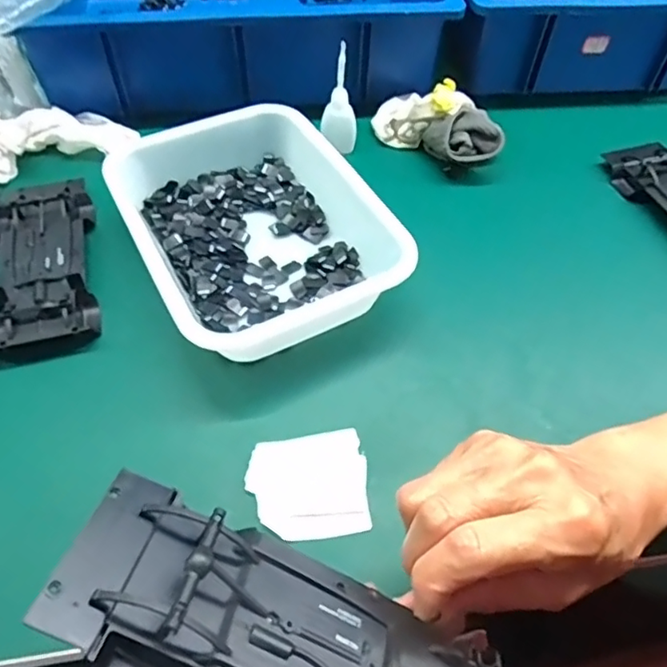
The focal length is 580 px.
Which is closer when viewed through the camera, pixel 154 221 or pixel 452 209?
pixel 154 221

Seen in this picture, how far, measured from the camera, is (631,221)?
54.5 centimetres

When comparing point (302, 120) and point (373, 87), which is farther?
point (373, 87)

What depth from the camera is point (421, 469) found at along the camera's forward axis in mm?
397

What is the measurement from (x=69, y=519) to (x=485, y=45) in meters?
0.584

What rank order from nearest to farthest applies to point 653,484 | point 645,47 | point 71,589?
point 71,589 → point 653,484 → point 645,47

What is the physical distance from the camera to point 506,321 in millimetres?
484

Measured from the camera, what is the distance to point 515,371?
0.454m

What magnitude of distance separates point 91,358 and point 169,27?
1.050 feet

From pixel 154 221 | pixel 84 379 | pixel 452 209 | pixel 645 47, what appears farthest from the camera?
pixel 645 47

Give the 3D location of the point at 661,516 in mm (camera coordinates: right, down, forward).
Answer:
(161, 90, 287)

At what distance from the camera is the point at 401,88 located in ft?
2.147

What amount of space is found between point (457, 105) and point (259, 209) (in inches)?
8.77

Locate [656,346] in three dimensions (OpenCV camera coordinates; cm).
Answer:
(26.5, 1.1, 47.9)

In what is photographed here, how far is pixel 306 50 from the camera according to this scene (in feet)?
1.907

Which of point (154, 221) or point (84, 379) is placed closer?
point (84, 379)

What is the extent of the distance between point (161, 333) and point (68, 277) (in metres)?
0.086

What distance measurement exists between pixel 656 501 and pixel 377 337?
0.229 metres

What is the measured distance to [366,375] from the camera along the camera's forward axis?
0.442 meters

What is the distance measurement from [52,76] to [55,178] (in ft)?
0.395

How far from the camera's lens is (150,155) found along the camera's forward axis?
514mm

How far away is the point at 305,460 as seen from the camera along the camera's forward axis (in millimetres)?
399

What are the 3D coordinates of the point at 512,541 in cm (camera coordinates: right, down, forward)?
(7.3, 8.5, 23.9)
